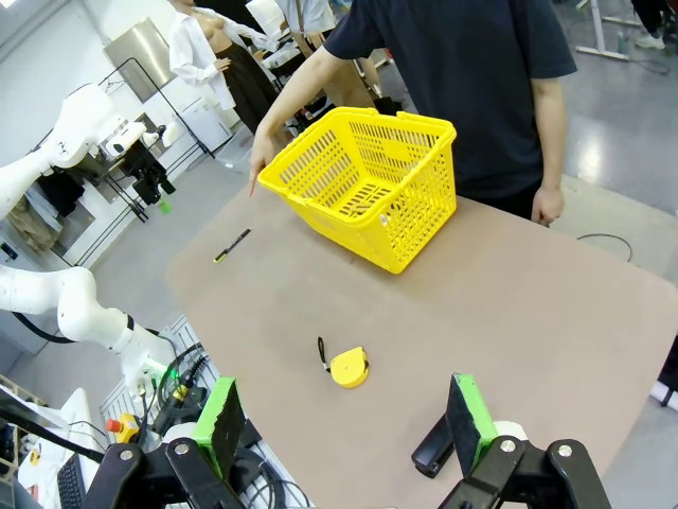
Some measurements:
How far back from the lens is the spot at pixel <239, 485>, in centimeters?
70.4
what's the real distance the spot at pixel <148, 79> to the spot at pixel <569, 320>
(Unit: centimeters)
457.4
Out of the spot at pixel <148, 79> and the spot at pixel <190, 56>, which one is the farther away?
spot at pixel <148, 79>
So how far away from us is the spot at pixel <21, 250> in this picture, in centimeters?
321.6
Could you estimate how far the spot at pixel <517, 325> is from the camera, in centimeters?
53.8
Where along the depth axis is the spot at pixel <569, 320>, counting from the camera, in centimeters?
49.8
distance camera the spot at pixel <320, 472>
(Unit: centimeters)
52.6
